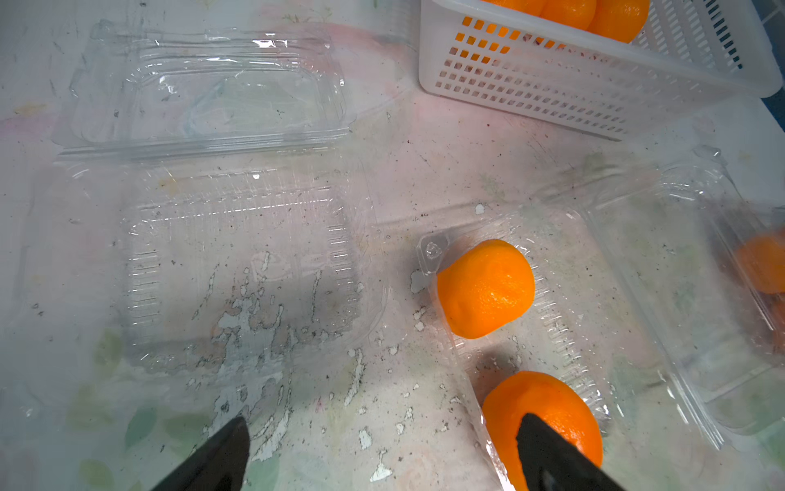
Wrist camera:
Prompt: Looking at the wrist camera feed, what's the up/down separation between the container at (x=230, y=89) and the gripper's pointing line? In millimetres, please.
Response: 108 millimetres up.

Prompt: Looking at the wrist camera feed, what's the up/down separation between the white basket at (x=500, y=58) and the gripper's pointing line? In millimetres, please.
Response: 131 millimetres up.

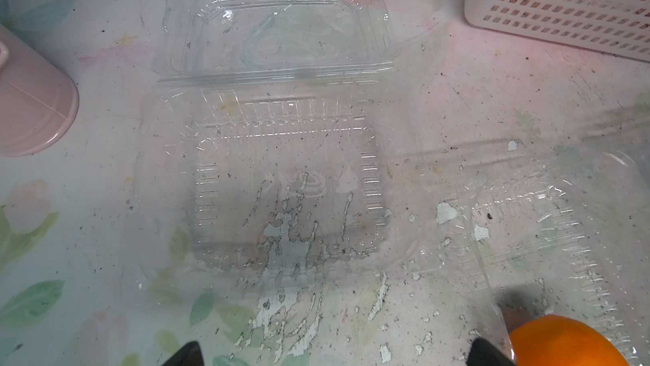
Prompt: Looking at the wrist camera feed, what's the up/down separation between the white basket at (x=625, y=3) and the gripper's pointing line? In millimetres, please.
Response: 117 millimetres up.

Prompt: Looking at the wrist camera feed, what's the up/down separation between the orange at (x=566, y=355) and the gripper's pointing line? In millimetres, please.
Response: 85 millimetres down.

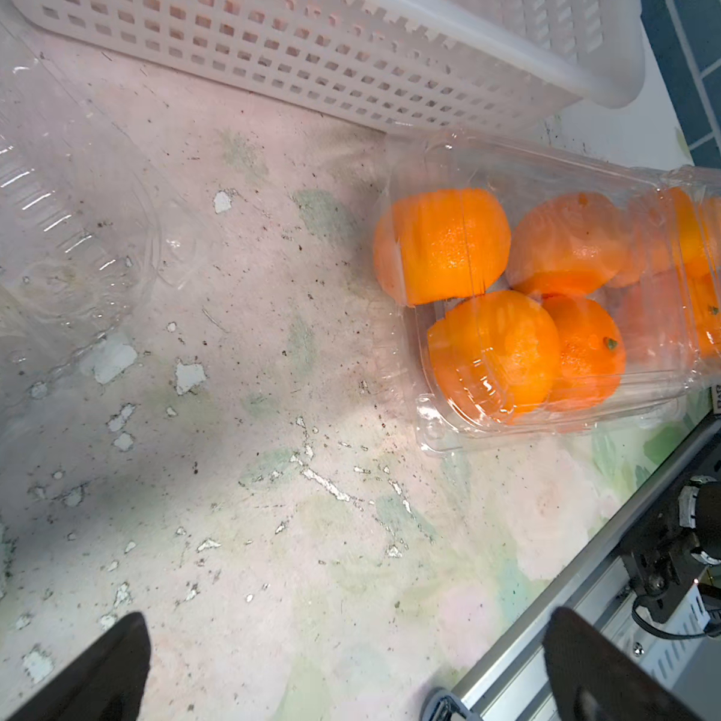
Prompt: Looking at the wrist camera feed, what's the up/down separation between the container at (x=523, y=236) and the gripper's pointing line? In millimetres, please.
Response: 54 millimetres up.

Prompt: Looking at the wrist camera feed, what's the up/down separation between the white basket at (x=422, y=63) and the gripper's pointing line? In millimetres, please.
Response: 132 millimetres up.

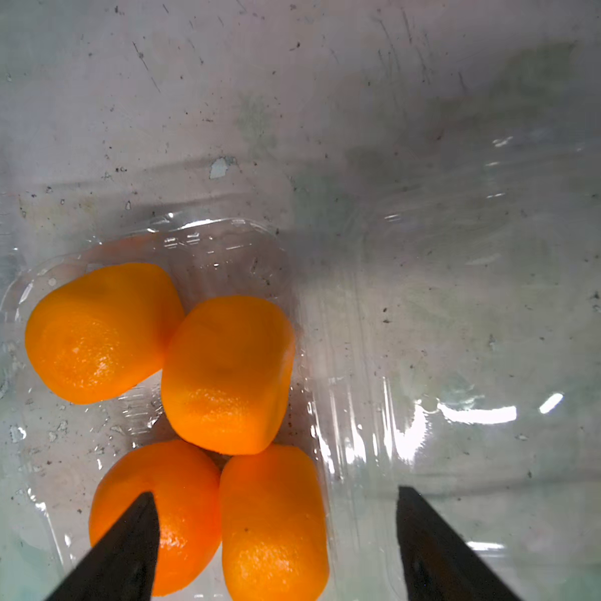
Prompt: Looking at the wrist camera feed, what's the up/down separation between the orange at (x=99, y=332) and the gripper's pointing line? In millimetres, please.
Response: 13 millimetres up.

